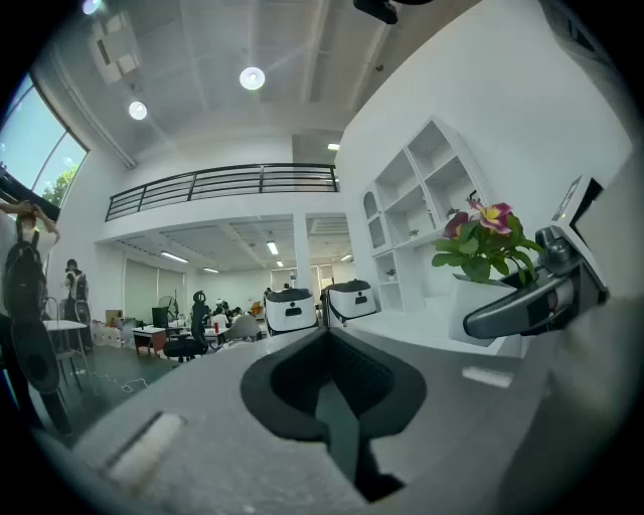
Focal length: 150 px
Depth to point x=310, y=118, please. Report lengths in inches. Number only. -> 113.1
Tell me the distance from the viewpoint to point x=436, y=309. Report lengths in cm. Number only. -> 95.9
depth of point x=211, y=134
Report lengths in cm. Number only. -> 264.5
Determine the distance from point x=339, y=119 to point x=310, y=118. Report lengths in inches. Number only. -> 27.8
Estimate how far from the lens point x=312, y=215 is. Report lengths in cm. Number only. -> 270.7
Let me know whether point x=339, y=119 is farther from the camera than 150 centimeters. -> yes
